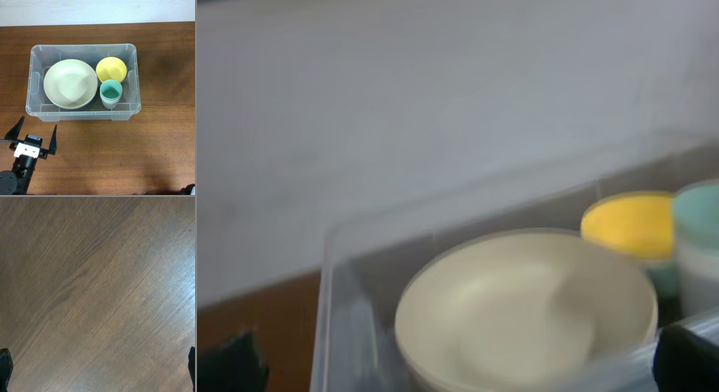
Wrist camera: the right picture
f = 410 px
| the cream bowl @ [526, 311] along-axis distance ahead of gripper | 0.228 m |
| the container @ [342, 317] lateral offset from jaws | 0.084 m left |
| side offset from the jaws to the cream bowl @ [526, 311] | 0.058 m right |
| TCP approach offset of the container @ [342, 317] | 0.152 m |
